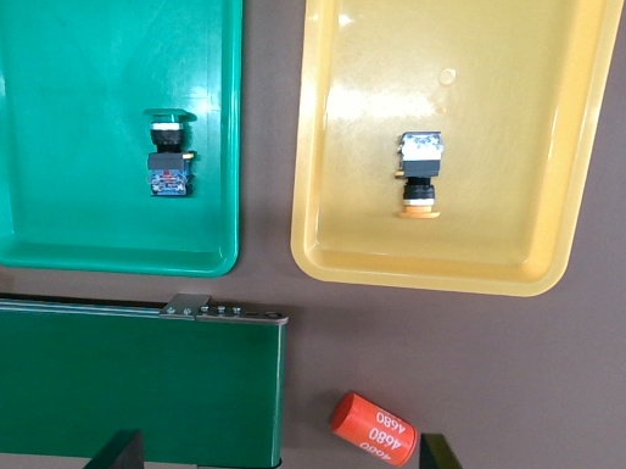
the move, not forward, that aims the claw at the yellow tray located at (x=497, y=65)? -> 179 millimetres to the right, 218 millimetres up.
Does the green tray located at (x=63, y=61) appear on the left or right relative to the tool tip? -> Left.
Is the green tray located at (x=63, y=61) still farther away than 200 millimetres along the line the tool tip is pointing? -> Yep.
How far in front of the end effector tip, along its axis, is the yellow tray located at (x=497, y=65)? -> 290 millimetres.
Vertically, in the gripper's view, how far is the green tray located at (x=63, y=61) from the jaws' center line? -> 224 millimetres up.
